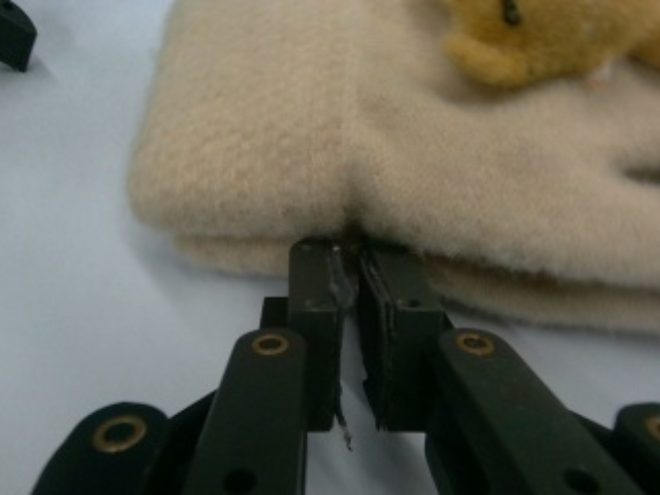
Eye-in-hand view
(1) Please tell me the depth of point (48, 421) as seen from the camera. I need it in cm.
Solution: 10.5 centimetres, roughly.
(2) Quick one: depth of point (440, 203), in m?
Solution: That's 0.075 metres.
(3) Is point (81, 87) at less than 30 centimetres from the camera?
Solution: yes
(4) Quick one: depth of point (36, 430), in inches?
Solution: It's roughly 4.1 inches from the lens.
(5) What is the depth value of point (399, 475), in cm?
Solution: It's about 9.7 centimetres away.
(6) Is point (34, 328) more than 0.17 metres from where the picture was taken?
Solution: no
